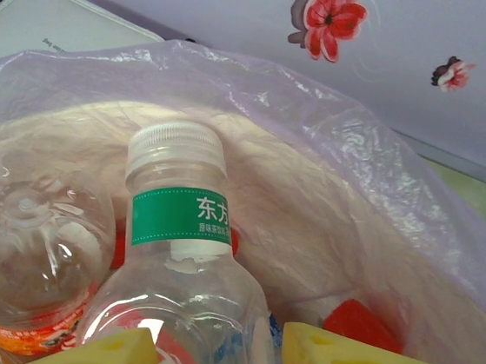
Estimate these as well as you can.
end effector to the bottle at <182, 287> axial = 16 mm
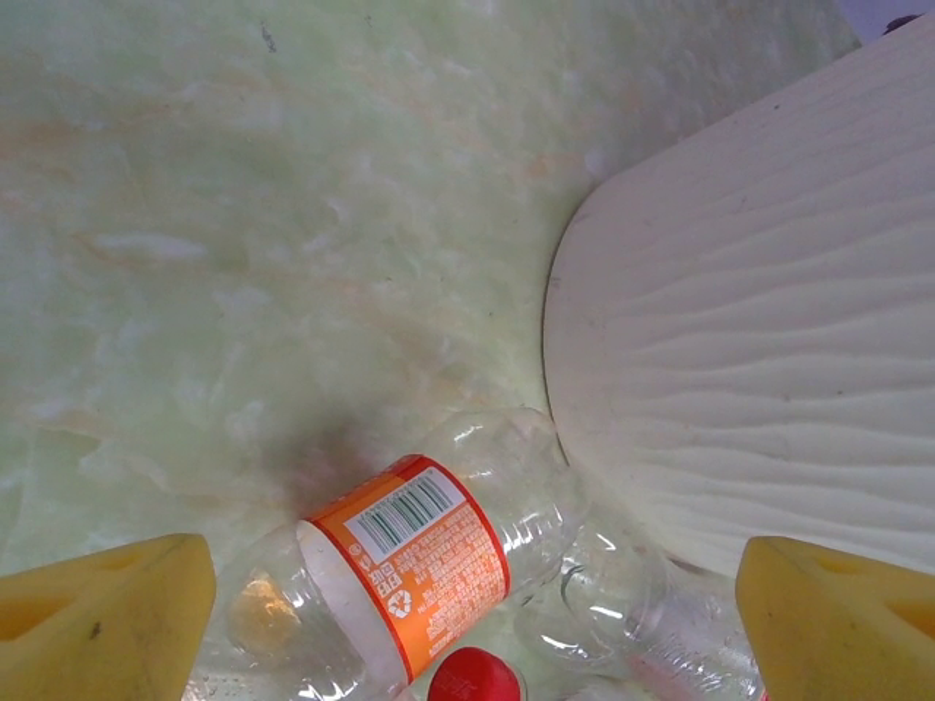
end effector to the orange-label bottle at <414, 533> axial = 47 mm
